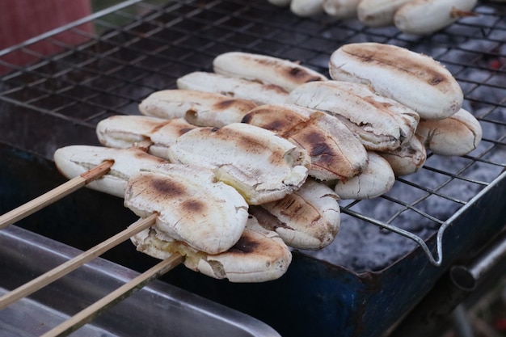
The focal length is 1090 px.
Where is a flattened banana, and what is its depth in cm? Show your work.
Location: (231, 262)
Endpoints: (132, 242), (291, 260)
Size in pixels = √((291 - 132)² + (260 - 242)²) = 160 px
Actual size ≈ 10.0 cm
Depth = focal length · actual size / size in pixels = 1090 · 10.0 / 160 = 68.1 cm
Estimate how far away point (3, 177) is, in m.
0.941
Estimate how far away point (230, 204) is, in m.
0.691
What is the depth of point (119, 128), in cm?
82.2
